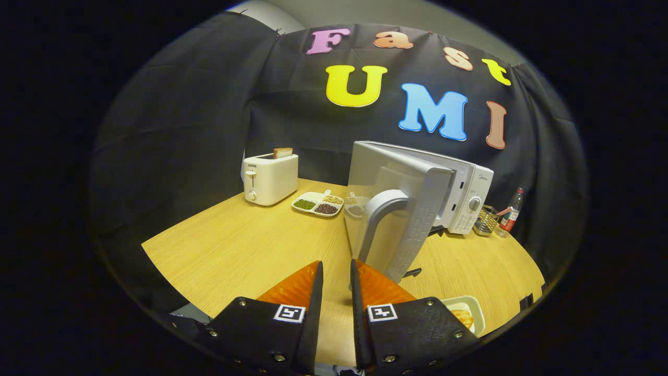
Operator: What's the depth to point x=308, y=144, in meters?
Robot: approximately 0.834 m
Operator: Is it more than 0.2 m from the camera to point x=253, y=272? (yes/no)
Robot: yes
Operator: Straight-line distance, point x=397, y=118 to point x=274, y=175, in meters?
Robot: approximately 0.625 m
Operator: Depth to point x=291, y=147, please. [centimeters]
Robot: approximately 85.0 cm
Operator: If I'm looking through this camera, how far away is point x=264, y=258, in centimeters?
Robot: approximately 29.7 cm
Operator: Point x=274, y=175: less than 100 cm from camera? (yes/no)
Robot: yes
